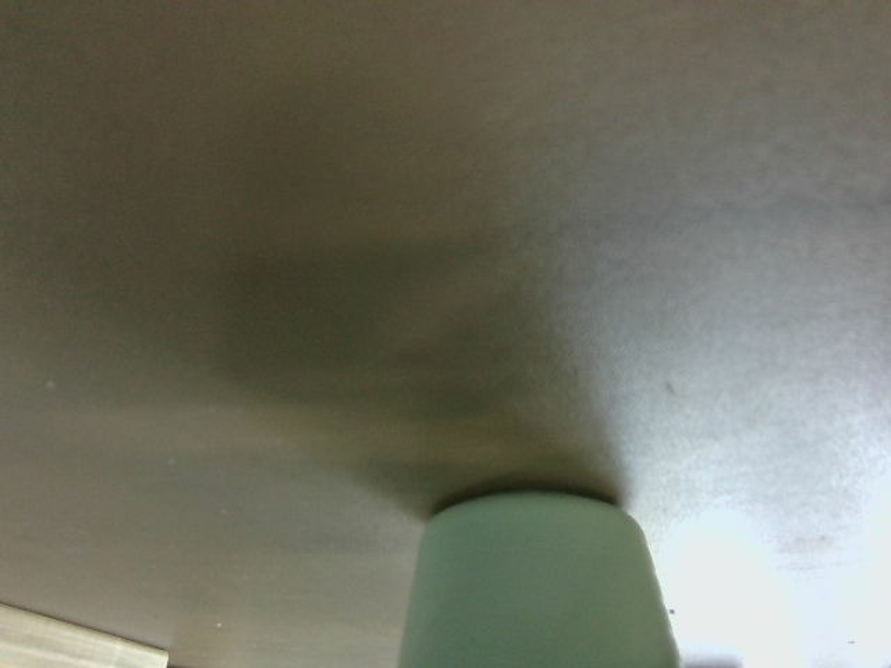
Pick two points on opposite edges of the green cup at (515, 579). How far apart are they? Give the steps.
Actual span: about 5.3 cm
Edges: (415, 579), (655, 579)
Span in the image = 655 - 415 = 240 px
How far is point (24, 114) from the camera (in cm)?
6.6
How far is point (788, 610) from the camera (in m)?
0.253
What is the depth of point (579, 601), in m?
0.125
